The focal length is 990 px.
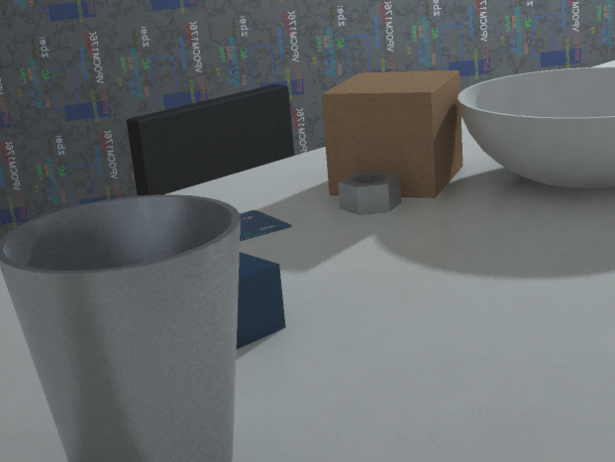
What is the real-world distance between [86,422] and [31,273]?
6.1cm

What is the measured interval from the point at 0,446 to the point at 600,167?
16.82 inches

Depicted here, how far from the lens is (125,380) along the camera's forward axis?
0.345 metres

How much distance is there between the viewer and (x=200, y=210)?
400 millimetres

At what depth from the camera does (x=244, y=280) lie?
493mm

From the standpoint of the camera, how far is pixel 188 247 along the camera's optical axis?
40.7cm

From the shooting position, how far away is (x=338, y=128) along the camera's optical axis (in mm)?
726

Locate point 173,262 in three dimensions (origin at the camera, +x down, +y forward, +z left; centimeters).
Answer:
(1.1, 33.3, 4.5)

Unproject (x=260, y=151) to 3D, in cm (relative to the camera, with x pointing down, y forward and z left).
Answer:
(-20.0, 248.1, 11.7)

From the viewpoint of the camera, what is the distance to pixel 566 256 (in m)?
0.583

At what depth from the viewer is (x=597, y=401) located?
41.9cm

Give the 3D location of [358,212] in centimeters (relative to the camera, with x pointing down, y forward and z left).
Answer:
(-1.3, 69.3, -3.5)

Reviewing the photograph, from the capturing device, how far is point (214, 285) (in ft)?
1.150

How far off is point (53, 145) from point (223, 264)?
261.9 centimetres

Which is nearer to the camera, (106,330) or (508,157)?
(106,330)

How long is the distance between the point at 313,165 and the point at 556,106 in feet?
0.672

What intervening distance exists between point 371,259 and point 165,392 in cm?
27.4

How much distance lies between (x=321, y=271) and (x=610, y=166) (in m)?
0.215

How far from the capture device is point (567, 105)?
811mm
